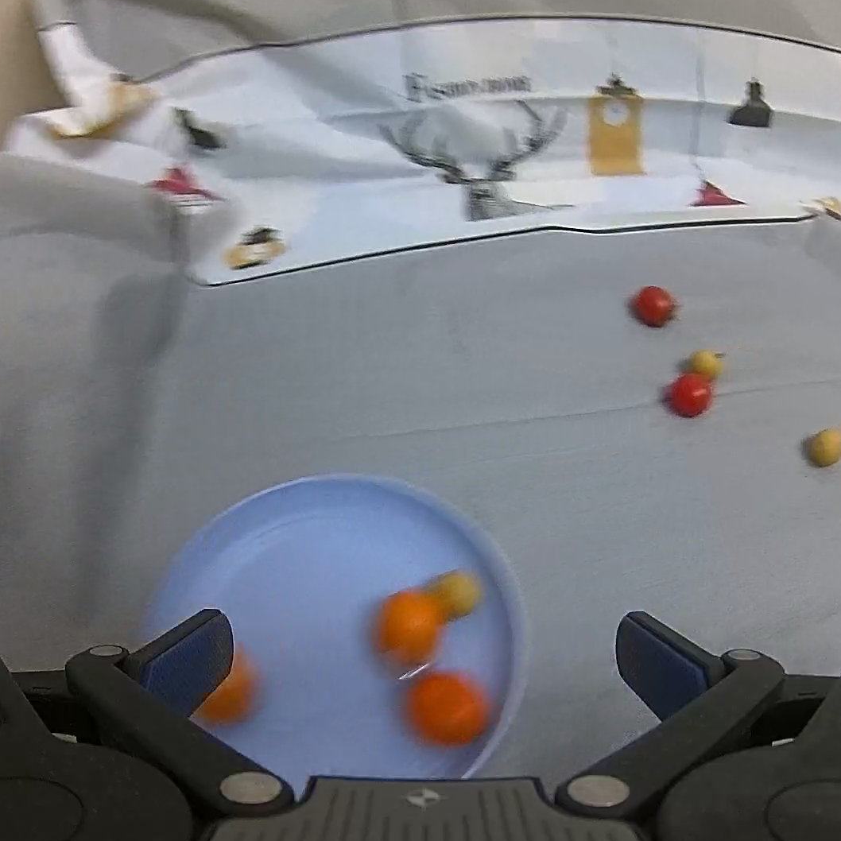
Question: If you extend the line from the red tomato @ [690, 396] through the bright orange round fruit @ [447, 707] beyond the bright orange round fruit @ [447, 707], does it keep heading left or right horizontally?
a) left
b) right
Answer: a

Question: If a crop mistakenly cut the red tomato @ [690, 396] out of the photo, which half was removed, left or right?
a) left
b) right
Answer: b

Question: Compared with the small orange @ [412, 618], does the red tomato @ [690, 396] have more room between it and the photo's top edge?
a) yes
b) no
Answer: b

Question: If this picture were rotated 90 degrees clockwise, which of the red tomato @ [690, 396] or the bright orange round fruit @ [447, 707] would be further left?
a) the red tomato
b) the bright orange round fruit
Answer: b

